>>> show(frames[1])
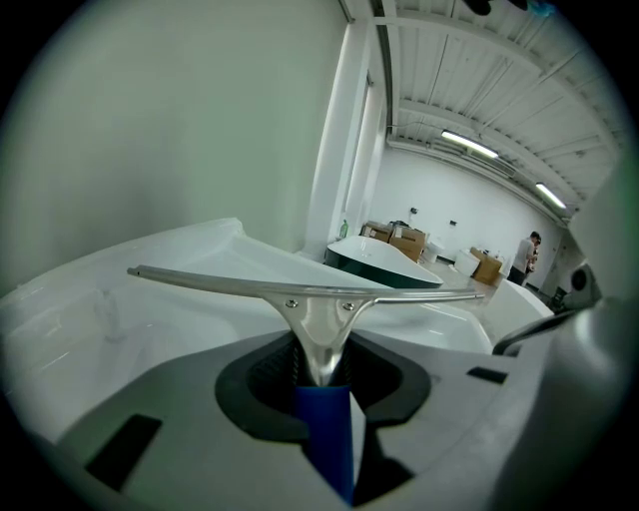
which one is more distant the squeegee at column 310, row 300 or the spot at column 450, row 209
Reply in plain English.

It would be the spot at column 450, row 209.

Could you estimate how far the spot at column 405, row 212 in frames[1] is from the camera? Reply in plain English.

The camera is 3635mm from the spot at column 405, row 212 in frames[1].

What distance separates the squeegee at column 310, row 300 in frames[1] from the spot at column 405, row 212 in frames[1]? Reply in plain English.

Best guess: 4382mm.

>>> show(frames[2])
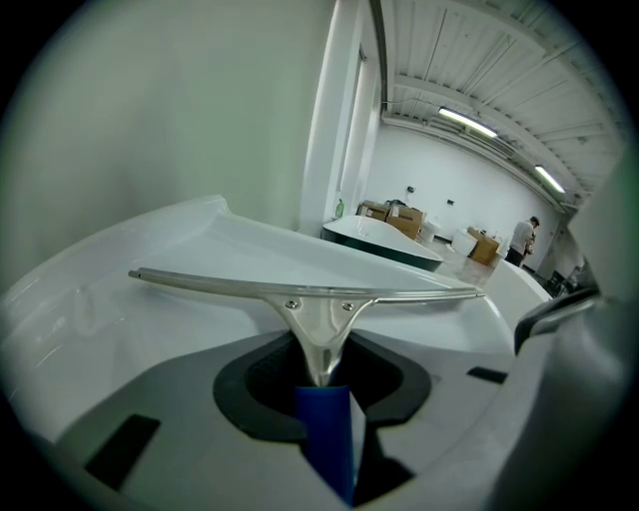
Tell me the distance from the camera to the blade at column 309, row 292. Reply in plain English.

I'd say 106mm.

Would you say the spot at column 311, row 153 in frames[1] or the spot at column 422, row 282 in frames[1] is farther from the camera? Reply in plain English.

the spot at column 311, row 153 in frames[1]

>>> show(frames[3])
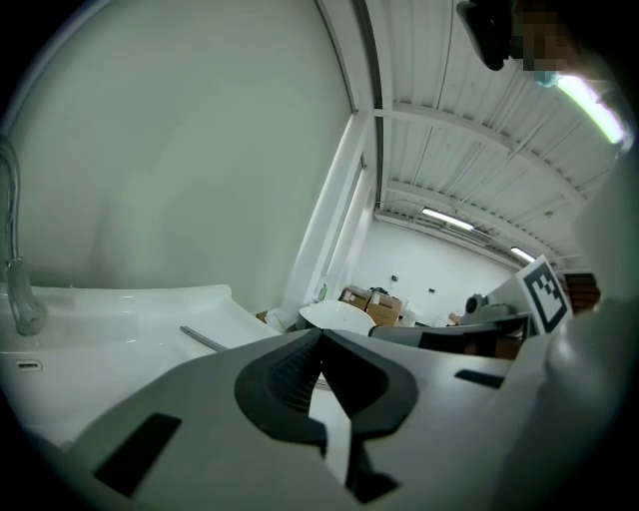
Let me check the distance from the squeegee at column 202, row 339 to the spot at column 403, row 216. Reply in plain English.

I'd say 4727mm.

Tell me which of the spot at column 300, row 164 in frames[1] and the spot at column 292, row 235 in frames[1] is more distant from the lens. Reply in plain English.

Farther: the spot at column 292, row 235 in frames[1]

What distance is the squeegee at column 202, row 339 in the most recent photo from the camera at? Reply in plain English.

Estimated at 265mm.

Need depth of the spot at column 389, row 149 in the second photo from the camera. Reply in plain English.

Estimated at 3141mm.

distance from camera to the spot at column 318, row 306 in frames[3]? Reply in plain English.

The camera is 1458mm from the spot at column 318, row 306 in frames[3].

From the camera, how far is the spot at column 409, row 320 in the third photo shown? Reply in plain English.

Close to 3451mm.

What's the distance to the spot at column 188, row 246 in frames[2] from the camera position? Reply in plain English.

Roughly 200mm from the viewpoint.

